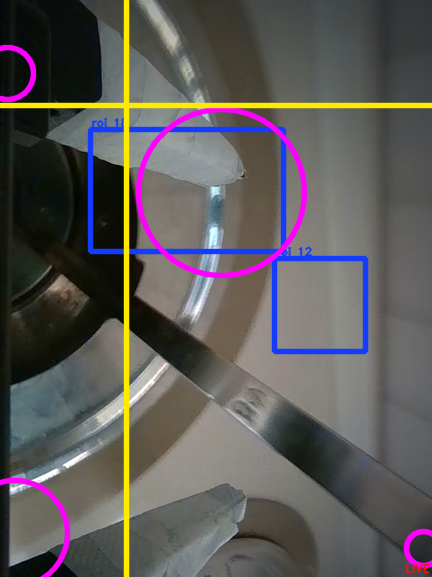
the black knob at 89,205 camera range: 17.7 cm
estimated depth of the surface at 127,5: 16.4 cm
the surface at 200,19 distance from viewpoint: 18.2 cm
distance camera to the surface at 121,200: 18.3 cm
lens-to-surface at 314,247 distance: 26.9 cm
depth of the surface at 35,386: 17.9 cm
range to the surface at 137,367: 21.0 cm
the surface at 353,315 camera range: 28.5 cm
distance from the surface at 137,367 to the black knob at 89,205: 8.8 cm
